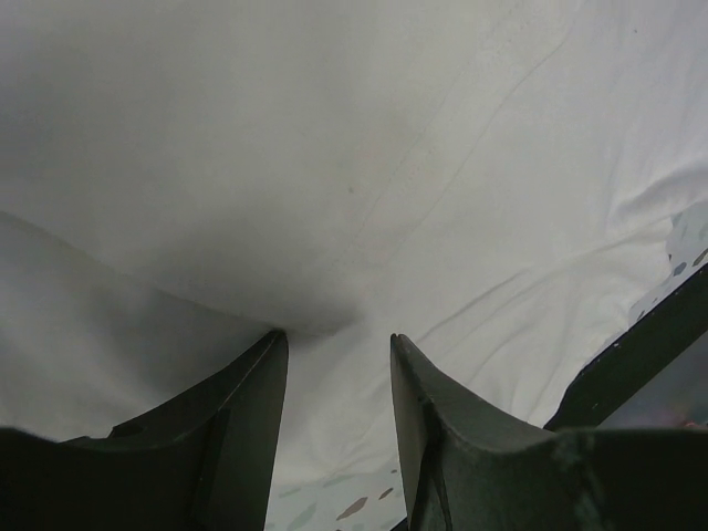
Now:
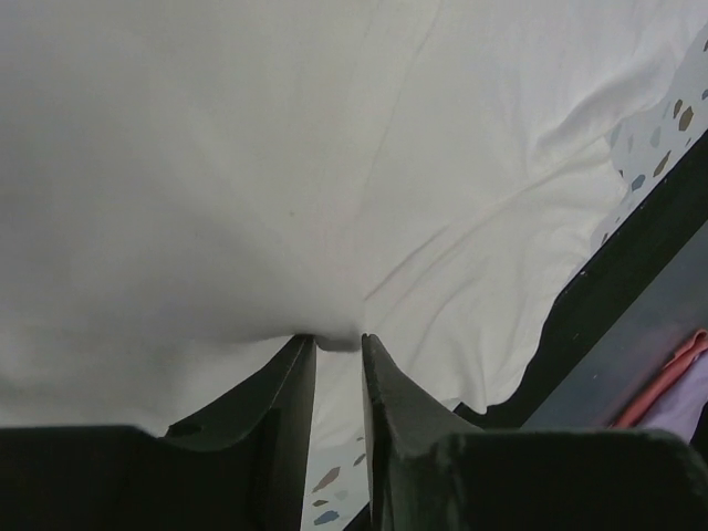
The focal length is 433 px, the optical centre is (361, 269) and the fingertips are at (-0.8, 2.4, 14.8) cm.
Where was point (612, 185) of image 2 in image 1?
[660, 265]
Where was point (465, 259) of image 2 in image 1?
[531, 307]
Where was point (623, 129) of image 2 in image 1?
[683, 217]
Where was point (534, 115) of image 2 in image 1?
[622, 182]
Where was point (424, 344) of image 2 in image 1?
[471, 384]
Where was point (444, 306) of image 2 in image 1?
[499, 349]
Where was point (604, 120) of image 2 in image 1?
[679, 200]
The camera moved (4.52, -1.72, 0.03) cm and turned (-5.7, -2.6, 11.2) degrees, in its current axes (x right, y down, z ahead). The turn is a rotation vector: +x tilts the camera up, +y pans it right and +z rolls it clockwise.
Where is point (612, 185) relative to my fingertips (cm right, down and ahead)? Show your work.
In image 1: (660, 265)
Lens distortion: small
Without the rotation = (660, 265) rotated by (5.7, 2.6, -11.2) degrees = (683, 158)
Disparity in x = 683 - 612 = 71 px
Pixels from centre = 683 - 361 = 322 px
Depth = (focal length * move right - pixels from centre * move ahead) / disparity = (433 * 4.52 - 322 * 0.03) / 71 = (1957.16 - 9.66) / 71 = 1947.5 / 71 = 27.4 cm
Right of the camera: about 16.1 cm
Down from the camera: about -5.4 cm
Offset = (right, down, depth) - fingertips = (16.1, -5.4, 27.4) - (-0.8, 2.4, 14.8) = (16.9, -7.8, 12.6) cm
Is that point where the fingertips would close? no
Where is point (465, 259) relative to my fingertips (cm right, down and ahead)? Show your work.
In image 1: (531, 307)
Lens distortion: small
Without the rotation = (531, 307) rotated by (5.7, 2.6, -11.2) degrees = (554, 228)
Disparity in x = 554 - 465 = 89 px
Pixels from centre = 554 - 361 = 193 px
Depth = (focal length * move right - pixels from centre * move ahead) / disparity = (433 * 4.52 - 193 * 0.03) / 89 = (1957.16 - 5.79) / 89 = 1951.37 / 89 = 21.9 cm
Right of the camera = (x - centre x) * depth / focal length = (465 - 361) * 21.9 / 433 = 5.3 cm
Down from the camera = (y - centre y) * depth / focal length = (259 - 269) * 21.9 / 433 = -0.5 cm
Offset = (right, down, depth) - fingertips = (5.3, -0.5, 21.9) - (-0.8, 2.4, 14.8) = (6.1, -2.9, 7.1) cm
Is that point where the fingertips would close? no
